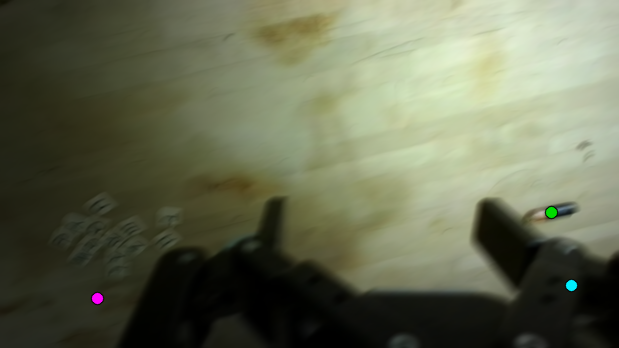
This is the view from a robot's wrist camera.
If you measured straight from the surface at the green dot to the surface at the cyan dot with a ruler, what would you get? 0.380 m
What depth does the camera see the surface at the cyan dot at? 0.089 m
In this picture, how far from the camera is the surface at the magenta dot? 0.401 m
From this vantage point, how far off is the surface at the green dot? 0.406 m
